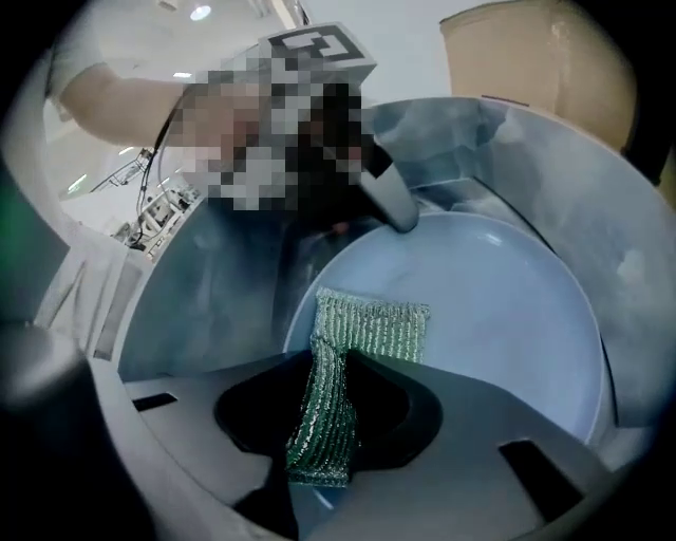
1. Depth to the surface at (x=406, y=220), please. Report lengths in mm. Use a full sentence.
In camera coordinates, the surface at (x=406, y=220) has a depth of 120 millimeters.
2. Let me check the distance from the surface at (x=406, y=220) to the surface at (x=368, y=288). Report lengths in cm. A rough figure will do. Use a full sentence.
The estimated distance from the surface at (x=368, y=288) to the surface at (x=406, y=220) is 7 centimeters.
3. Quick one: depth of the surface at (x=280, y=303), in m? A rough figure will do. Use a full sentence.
The surface at (x=280, y=303) lies at roughly 0.17 meters from the camera.
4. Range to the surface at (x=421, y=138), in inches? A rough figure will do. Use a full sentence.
The surface at (x=421, y=138) appears at a camera distance of 6 inches.
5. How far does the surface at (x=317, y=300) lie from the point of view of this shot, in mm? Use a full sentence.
The z-distance from the camera to the surface at (x=317, y=300) is 115 millimeters.
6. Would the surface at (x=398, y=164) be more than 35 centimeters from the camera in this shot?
No
